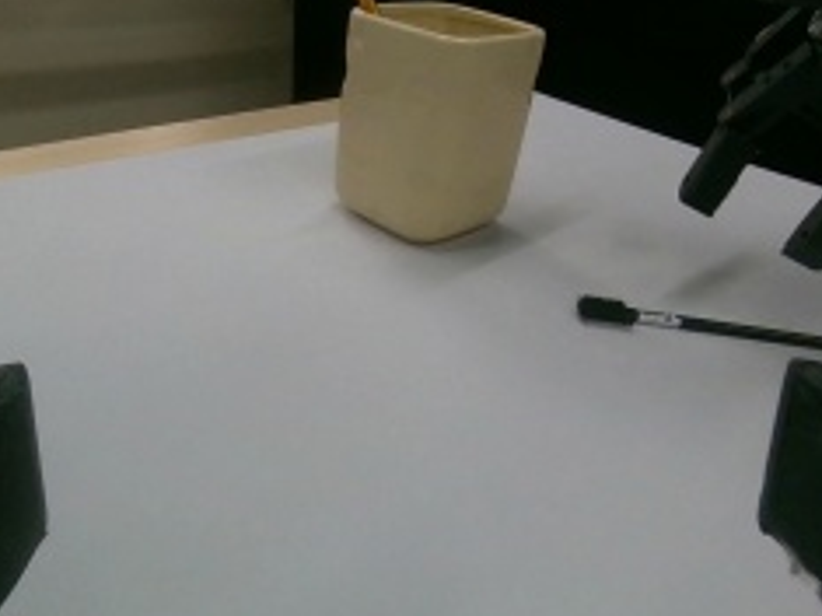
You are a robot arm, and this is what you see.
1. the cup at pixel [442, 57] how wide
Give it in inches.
About 3.9 inches.
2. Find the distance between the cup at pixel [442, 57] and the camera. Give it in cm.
About 35.9 centimetres.
